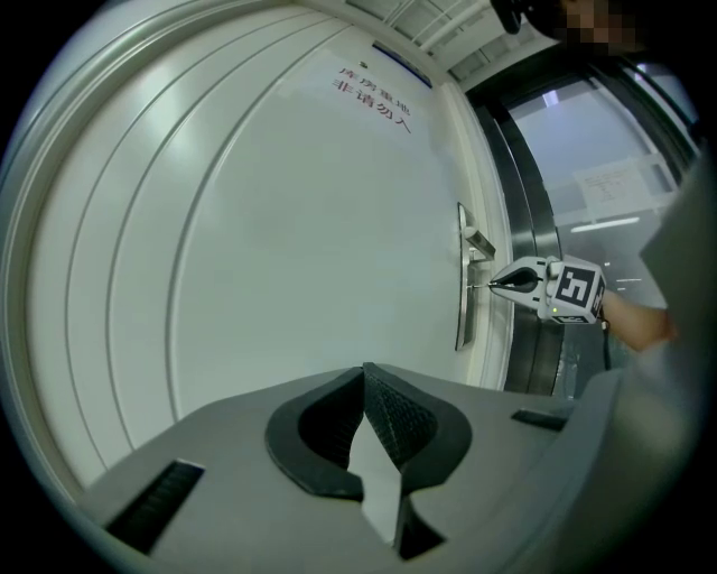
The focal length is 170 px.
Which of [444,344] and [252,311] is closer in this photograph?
[252,311]

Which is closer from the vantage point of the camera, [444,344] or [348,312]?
[348,312]

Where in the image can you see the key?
(486,285)

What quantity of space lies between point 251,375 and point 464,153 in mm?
757

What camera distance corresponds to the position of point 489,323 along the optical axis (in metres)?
0.338

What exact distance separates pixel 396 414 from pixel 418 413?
1.7 centimetres

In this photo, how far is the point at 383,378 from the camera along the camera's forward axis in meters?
0.087

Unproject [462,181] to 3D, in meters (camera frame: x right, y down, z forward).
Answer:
(0.277, -0.288, 0.385)

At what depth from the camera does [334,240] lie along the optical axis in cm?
18.6

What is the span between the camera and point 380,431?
8.4 centimetres

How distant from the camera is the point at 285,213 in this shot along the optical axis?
0.158 meters

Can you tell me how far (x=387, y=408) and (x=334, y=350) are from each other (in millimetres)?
109

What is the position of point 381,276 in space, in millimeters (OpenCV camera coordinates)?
(25, -11, 217)

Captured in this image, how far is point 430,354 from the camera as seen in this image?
264 mm

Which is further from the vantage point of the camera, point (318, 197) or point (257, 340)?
point (318, 197)

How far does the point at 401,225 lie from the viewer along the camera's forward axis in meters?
0.244

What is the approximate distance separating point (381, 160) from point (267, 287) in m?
0.249

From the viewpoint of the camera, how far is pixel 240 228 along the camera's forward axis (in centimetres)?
13.5
